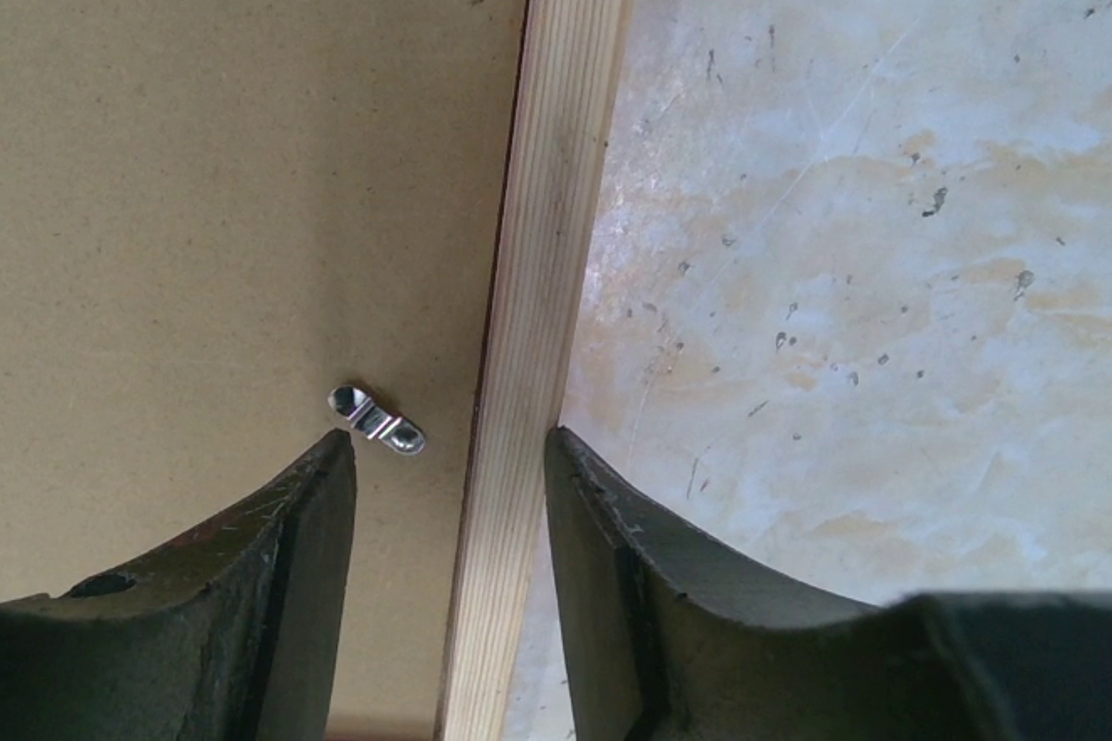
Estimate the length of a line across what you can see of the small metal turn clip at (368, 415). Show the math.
Real span: about 2.3 cm
Edge pixels: (333, 391), (420, 451)
Span in the image = sqrt((420 - 333)^2 + (451 - 391)^2) = 106 px
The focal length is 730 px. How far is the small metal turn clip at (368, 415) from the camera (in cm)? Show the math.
Distance from the camera = focal length * real span / span in the image = 730 * 2.3 / 106 = 15.8 cm
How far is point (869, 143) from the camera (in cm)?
14.2
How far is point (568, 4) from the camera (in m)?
0.125
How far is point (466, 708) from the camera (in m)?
0.193
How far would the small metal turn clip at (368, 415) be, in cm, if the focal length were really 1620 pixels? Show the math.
Distance from the camera = focal length * real span / span in the image = 1620 * 2.3 / 106 = 35.2 cm
